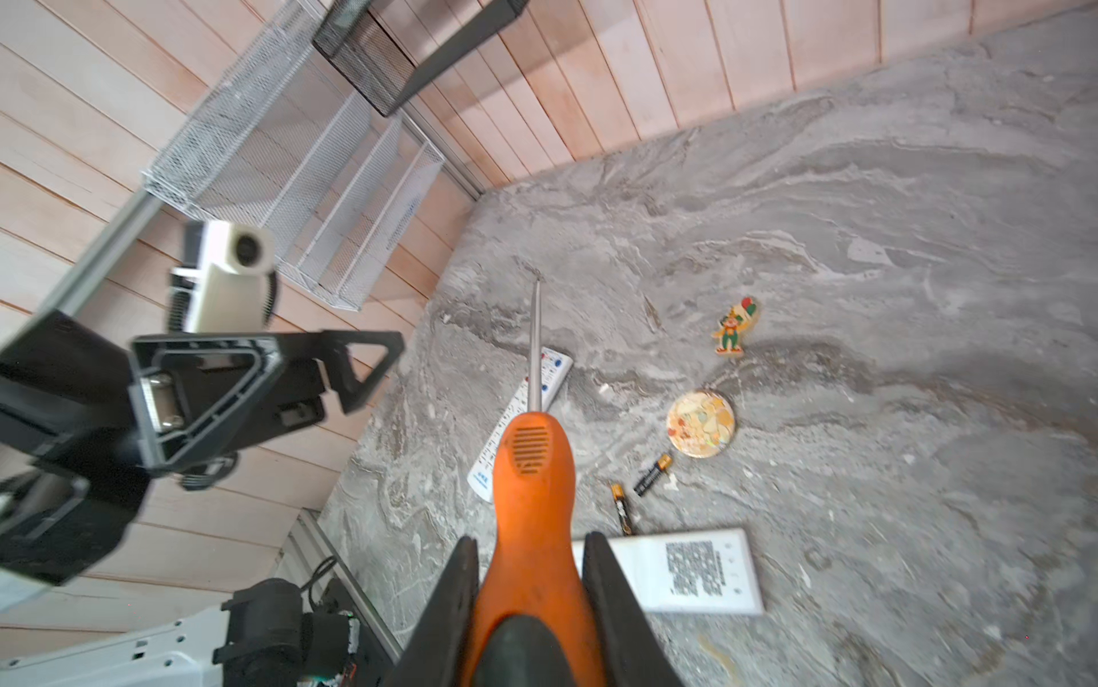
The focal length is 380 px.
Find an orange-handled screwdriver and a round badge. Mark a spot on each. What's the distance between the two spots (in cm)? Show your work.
Orange-handled screwdriver: at (532, 585), depth ≈ 7.3 cm
Round badge: at (699, 416), depth ≈ 33.7 cm
Difference in the image plane ≈ 15.5 cm
Depth difference = 33.7 − 7.3 = 26.4 cm
Straight-line distance = √(difference in the image plane² + depth difference²) = √(15.5² + 26.4²) = 30.6 cm
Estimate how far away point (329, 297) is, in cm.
66.2
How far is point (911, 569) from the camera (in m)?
0.227
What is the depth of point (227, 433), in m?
0.197
